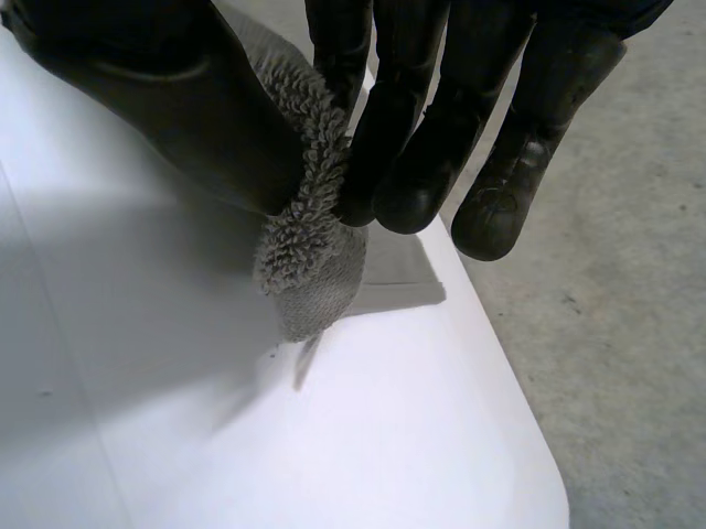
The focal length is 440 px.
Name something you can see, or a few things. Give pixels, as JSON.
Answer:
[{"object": "towel", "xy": [316, 237]}]

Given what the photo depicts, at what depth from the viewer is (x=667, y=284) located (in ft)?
1.670

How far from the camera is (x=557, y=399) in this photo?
57.8 centimetres

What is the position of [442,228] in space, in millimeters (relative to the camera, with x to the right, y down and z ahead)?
(130, -45, 603)

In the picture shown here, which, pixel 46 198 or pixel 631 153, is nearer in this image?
pixel 46 198

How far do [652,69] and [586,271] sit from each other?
0.245 meters

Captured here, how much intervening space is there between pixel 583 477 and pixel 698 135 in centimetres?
44.8

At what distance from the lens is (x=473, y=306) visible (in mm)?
569

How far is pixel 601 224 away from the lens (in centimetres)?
53.5

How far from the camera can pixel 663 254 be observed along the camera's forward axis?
0.508 meters

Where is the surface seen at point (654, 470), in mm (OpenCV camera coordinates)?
(380, 260, 535)

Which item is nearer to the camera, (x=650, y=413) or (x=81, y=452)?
(x=81, y=452)

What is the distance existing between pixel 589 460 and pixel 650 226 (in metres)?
0.312

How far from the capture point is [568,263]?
55.6cm

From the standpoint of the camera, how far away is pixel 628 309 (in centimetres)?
53.1

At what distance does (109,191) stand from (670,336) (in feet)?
1.963

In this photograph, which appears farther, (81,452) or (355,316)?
(355,316)

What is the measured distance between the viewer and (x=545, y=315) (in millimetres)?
575
